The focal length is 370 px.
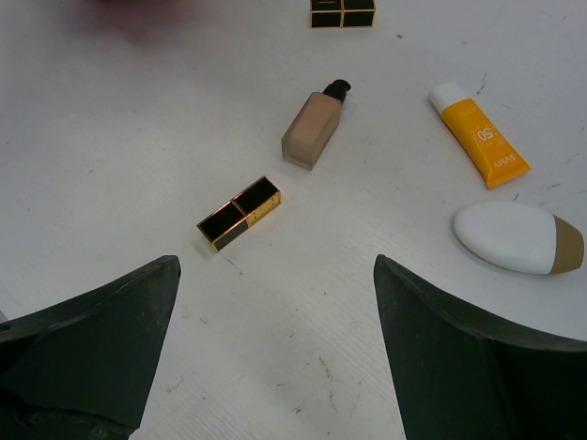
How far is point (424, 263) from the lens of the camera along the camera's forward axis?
0.31m

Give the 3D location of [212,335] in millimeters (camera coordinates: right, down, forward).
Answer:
(-64, 92, 291)

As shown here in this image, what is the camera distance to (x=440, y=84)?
39.6 cm

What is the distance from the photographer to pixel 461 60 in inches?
16.15

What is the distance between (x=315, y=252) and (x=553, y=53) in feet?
1.18

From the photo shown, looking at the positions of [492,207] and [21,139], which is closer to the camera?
[492,207]

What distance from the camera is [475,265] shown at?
31.0cm

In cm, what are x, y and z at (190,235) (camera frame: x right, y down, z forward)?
(-9.2, 1.3, 32.8)

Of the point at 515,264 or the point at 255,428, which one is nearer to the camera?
the point at 255,428

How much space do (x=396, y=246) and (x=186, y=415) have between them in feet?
0.70

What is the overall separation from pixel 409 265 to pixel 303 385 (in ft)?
0.43

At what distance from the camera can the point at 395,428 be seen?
26.0cm

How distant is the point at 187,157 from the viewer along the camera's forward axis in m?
0.36

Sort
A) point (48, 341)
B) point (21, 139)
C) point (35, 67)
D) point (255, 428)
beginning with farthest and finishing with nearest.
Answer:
point (35, 67) → point (21, 139) → point (255, 428) → point (48, 341)

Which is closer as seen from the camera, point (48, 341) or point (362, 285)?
point (48, 341)

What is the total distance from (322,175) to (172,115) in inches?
6.78

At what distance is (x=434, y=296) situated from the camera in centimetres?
10.1

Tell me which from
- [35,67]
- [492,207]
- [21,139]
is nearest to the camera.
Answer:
[492,207]

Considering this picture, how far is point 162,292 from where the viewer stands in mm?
132

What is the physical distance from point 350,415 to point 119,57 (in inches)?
17.27

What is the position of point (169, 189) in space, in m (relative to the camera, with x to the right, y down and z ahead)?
(-0.118, -0.029, 0.348)

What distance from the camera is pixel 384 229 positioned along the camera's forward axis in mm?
326

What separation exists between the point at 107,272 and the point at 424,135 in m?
0.32
